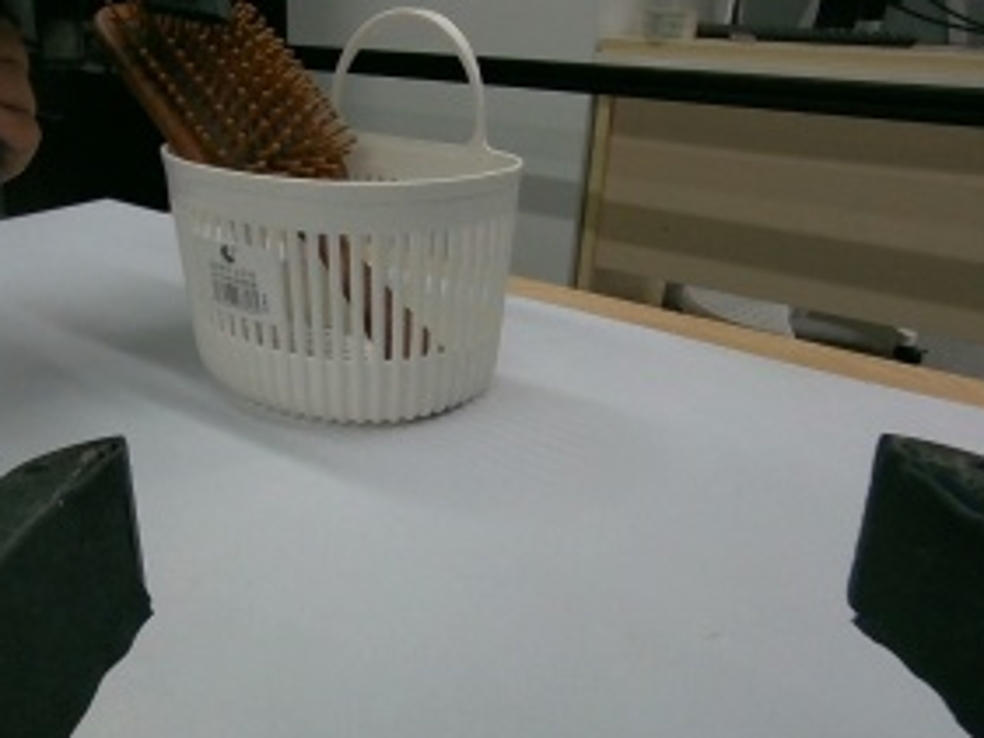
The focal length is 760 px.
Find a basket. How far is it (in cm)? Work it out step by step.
Pixel: (344, 271)
Endpoints: (184, 254), (515, 193)
Span in pixels = sqrt((515 - 184)**2 + (254 - 193)**2) = 337 px
True span ~ 13.6 cm
Depth = focal length * true span / span in pixels = 760 * 13.6 / 337 = 30.7 cm
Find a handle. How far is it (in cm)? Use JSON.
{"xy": [355, 43], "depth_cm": 35.5}
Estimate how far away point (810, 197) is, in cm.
128.1
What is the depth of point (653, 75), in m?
1.075
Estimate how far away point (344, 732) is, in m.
0.183
